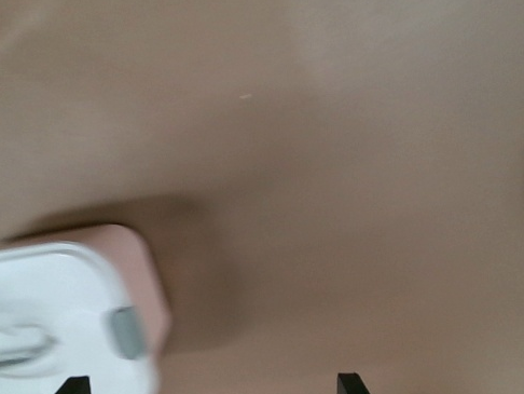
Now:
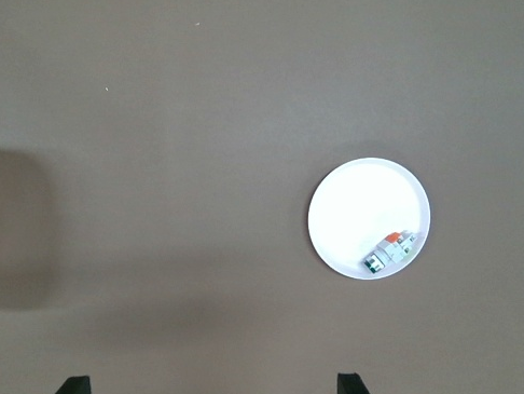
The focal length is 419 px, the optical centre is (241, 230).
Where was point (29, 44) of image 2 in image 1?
[140, 69]
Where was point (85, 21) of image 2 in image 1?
[195, 17]
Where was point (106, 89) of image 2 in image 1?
[241, 95]
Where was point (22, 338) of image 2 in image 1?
[222, 370]
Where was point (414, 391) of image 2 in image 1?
out of view
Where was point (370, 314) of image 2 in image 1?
out of view
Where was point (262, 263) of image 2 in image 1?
[476, 250]
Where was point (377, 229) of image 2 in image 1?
out of view
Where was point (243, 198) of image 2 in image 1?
[440, 180]
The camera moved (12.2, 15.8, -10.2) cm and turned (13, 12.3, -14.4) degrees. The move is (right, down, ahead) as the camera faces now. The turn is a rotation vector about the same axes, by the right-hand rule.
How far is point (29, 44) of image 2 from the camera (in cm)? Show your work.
In image 1: (140, 69)
Lens distortion: small
Corrected for the turn = (140, 69) rotated by (-13, -12.3, 14.4) degrees = (82, 133)
Parallax in y = 133 - 44 = 89 px
Pixels from centre = 133 - 230 = -97 px
Depth = (focal length * move down - pixels from centre * move ahead) / parallax = (419 * 15.8 - (-97) * (-10.2)) / 89 = (6620.2 - 989.4) / 89 = 5630.8 / 89 = 63.3 cm
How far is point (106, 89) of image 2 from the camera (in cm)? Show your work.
In image 1: (241, 95)
Lens distortion: small
Corrected for the turn = (241, 95) rotated by (-13, -12.3, 14.4) degrees = (174, 185)
Parallax in y = 185 - 89 = 96 px
Pixels from centre = 185 - 230 = -45 px
Depth = (focal length * move down - pixels from centre * move ahead) / parallax = (419 * 15.8 - (-45) * (-10.2)) / 96 = (6620.2 - 459) / 96 = 6161.2 / 96 = 64.2 cm
